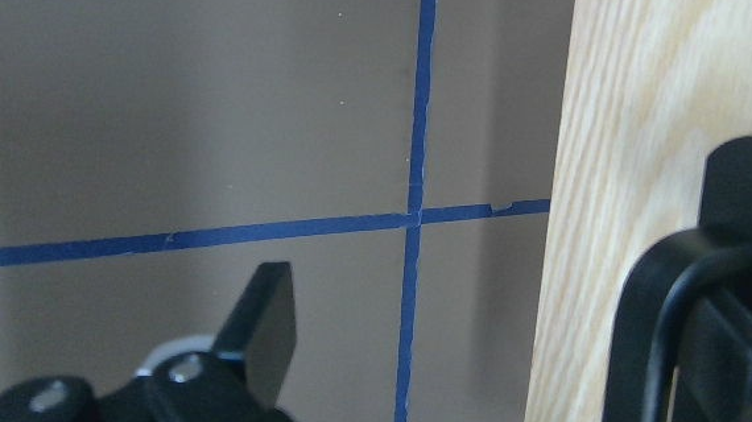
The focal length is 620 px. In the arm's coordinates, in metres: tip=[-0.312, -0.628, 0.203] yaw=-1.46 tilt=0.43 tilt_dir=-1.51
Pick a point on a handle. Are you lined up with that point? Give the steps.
Handle: at (665, 329)
Spot straight below the gripper: (309, 123)
Error right in the picture ≈ 0.025 m
Error up in the picture ≈ 0.000 m
Picture right, in the arm's axes = (cos(yaw), sin(yaw)) = (cos(-1.46), sin(-1.46)) = (0.111, -0.994)
Picture up, in the arm's axes = (-sin(yaw), cos(yaw)) = (0.994, 0.111)
Move = error right × picture right + error up × picture up = 0.025 × (0.111, -0.994) + 0.000 × (0.994, 0.111) = (0.003, -0.025) m
Goal = tip + move = (-0.312, -0.628) + (0.003, -0.025) = (-0.309, -0.653) m
Distance to move = √(0.003² + (-0.025)²) = 0.025 m
Lined up (within 0.02 m)? 0.025 ≥ 0.02, so no
